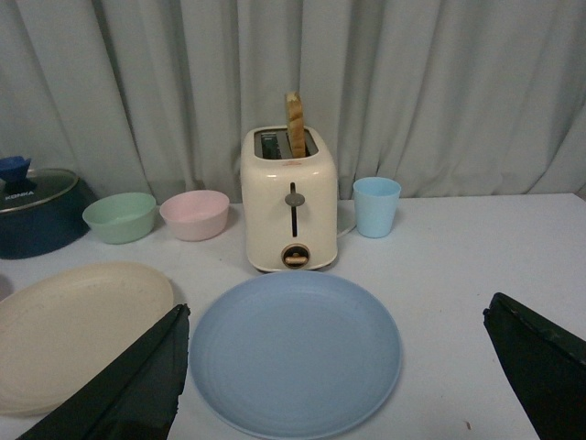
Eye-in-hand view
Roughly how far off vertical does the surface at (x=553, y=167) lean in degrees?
approximately 12°

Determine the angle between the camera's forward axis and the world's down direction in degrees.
approximately 61°

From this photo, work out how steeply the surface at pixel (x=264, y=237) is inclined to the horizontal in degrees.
approximately 89°

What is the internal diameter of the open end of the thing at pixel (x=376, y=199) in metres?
approximately 0.075 m

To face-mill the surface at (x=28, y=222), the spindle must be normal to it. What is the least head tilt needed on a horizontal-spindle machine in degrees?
approximately 6°

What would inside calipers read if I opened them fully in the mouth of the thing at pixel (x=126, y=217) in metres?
approximately 0.106 m

